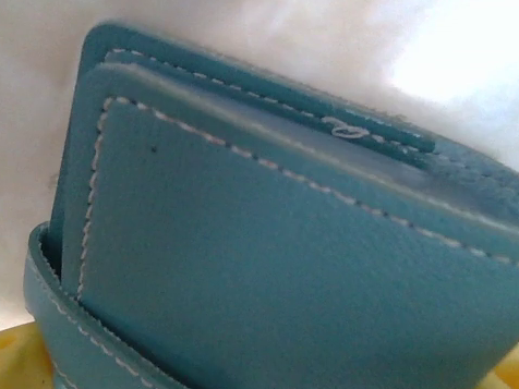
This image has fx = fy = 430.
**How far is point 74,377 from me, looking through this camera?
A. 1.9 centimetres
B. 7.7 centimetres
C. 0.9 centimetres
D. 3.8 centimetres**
B

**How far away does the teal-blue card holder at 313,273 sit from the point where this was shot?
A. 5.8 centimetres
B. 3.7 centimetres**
A

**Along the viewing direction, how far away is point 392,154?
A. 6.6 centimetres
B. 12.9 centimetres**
A

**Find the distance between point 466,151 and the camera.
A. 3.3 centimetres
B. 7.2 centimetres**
B

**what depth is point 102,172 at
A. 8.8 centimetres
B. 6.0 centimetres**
B

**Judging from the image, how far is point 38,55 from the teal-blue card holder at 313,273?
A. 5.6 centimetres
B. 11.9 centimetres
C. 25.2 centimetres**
A

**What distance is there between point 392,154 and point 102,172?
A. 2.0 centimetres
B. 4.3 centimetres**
B

